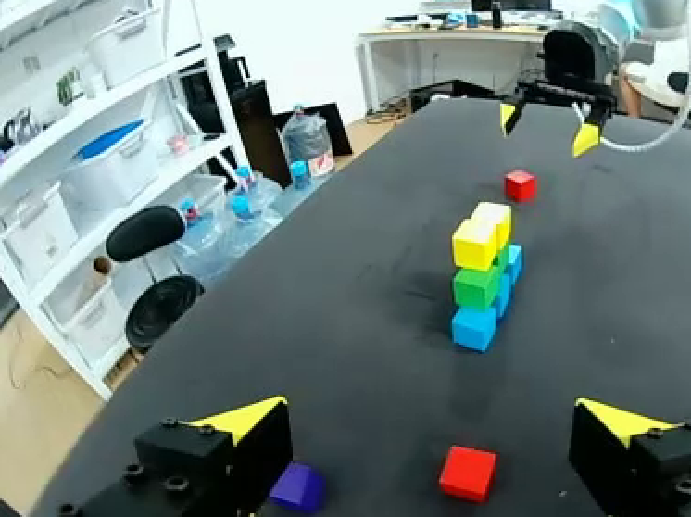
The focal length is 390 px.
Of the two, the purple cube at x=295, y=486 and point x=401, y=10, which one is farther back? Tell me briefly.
For the purple cube at x=295, y=486 versus point x=401, y=10, the deeper object is point x=401, y=10.
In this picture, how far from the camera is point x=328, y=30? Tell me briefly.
In camera coordinates, point x=328, y=30 has a depth of 2.55 m.
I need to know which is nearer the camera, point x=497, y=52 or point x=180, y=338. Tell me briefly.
Out of point x=497, y=52 and point x=180, y=338, closest to the camera is point x=180, y=338.
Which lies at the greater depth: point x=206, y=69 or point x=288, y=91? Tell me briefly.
Looking at point x=206, y=69 and point x=288, y=91, the one further back is point x=288, y=91.
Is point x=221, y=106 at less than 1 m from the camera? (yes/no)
No
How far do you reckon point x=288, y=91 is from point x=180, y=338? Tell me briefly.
Between point x=288, y=91 and point x=180, y=338, the distance is 2.46 m.
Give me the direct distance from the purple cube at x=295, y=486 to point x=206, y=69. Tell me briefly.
Taking depth into account, the purple cube at x=295, y=486 and point x=206, y=69 are 1.74 m apart.
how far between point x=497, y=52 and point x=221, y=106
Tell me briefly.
The distance separating point x=497, y=52 and point x=221, y=106 is roughly 2.41 m.
